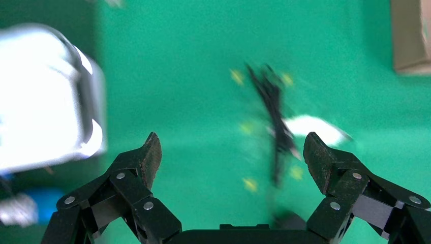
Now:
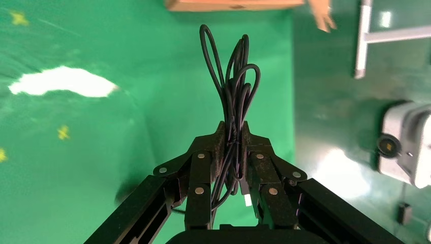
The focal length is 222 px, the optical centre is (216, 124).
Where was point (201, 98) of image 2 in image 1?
[422, 158]
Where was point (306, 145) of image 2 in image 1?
out of view
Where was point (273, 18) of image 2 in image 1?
out of view
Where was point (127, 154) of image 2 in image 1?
hidden
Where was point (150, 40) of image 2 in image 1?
[379, 97]
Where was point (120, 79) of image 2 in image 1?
[350, 129]
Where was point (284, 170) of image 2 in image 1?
on the gripper
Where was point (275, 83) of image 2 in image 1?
out of view
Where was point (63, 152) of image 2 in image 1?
[290, 193]
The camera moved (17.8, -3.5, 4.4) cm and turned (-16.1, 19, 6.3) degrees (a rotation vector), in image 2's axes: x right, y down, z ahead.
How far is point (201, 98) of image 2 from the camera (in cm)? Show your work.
Same point in image 1: (422, 158)
Lens distortion: small
Corrected for the turn = (422, 158) rotated by (16.1, -19, -6.3) degrees = (314, 79)
Shift in x = 314 - 201 = 113 px
Pixels from centre = 314 - 216 = 98 px
Depth = (focal length × move right - pixels from centre × move ahead) / shift = (222 × 17.8 - 98 × 4.4) / 113 = (3951.6 - 431.2) / 113 = 3520.4 / 113 = 31.2 cm
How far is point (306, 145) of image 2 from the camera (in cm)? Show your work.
Same point in image 1: out of view, so can't triangulate
Depth ≈ 40.1 cm
